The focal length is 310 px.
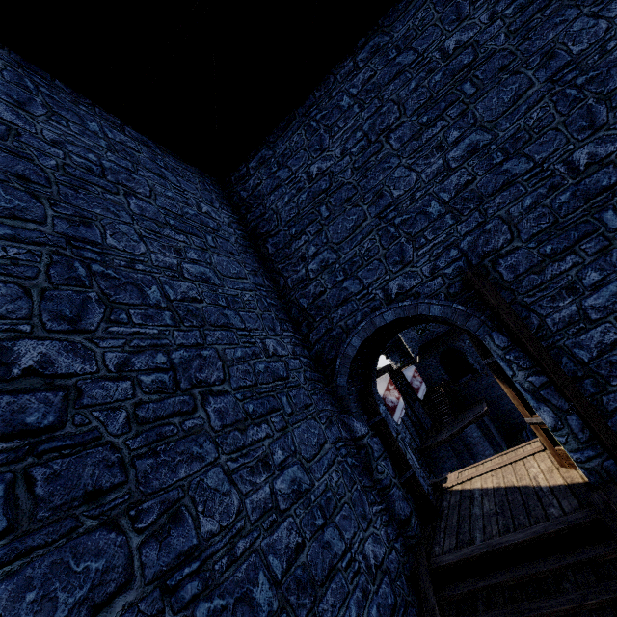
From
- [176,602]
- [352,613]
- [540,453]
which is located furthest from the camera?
[540,453]

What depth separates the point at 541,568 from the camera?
12.3 ft

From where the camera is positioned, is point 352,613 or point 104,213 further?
point 104,213

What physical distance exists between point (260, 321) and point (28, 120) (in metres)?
4.31

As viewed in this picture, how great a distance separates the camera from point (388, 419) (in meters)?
7.64

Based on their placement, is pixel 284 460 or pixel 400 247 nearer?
pixel 284 460

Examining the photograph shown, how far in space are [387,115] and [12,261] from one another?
22.6 feet

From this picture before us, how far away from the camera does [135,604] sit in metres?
2.16

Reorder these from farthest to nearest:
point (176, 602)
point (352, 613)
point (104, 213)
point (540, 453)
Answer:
point (540, 453)
point (104, 213)
point (352, 613)
point (176, 602)

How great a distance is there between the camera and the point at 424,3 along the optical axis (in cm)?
648

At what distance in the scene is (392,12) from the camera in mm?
6797

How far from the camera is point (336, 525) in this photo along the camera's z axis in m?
4.27

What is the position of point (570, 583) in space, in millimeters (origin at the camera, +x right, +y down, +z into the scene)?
(3215, 3381, 3789)

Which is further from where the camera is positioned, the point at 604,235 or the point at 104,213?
the point at 604,235

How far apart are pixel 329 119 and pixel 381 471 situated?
7.72 metres

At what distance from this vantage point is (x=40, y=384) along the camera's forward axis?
248cm

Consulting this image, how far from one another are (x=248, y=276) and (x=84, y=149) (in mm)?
3320

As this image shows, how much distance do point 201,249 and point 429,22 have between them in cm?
660

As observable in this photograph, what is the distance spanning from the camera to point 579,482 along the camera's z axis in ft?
15.2

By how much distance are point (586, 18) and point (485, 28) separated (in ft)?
5.06

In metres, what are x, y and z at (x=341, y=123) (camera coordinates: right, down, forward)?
(0.77, -4.25, 7.10)

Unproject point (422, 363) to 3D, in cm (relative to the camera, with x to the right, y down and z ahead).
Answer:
(1333, 647, 3600)

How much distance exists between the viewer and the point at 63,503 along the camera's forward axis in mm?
2174
